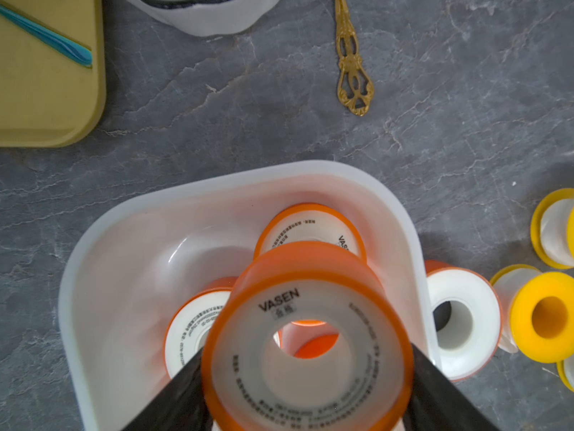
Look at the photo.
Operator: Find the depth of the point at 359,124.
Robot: 16.9 centimetres
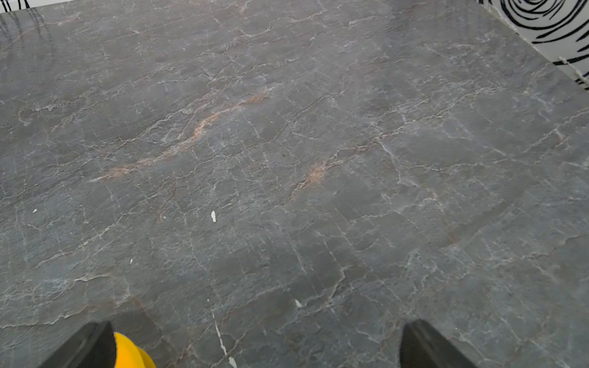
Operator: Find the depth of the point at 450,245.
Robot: 24.2 centimetres
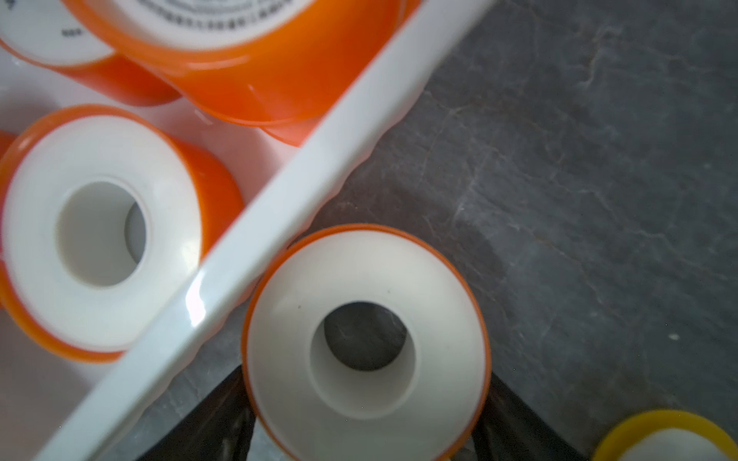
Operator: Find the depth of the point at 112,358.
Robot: 7.7 centimetres
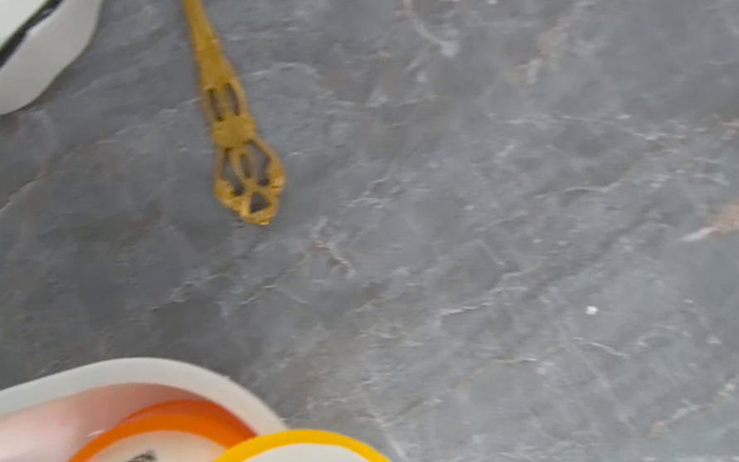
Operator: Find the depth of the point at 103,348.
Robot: 19.0 centimetres
